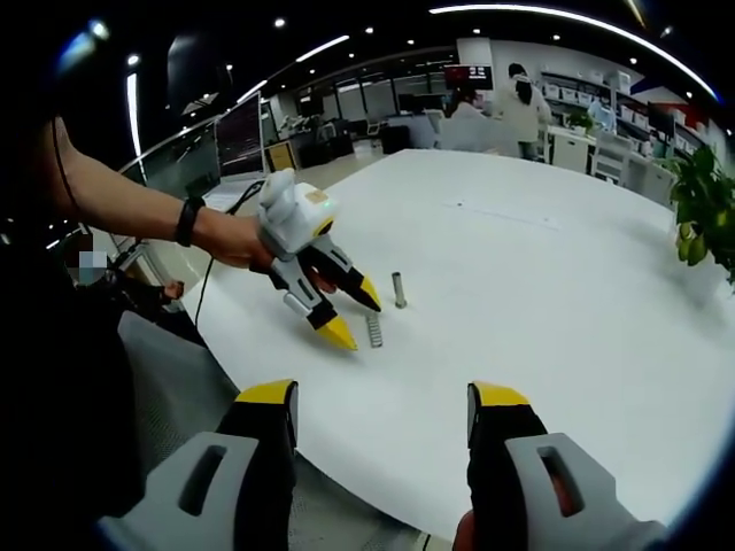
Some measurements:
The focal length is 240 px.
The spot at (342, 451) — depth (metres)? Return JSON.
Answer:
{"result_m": 0.206}
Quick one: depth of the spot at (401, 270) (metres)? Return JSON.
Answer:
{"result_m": 0.407}
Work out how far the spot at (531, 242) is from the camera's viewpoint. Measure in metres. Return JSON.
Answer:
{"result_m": 0.402}
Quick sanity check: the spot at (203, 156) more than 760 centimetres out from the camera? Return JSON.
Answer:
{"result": false}
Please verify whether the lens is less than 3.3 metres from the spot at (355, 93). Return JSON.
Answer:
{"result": false}
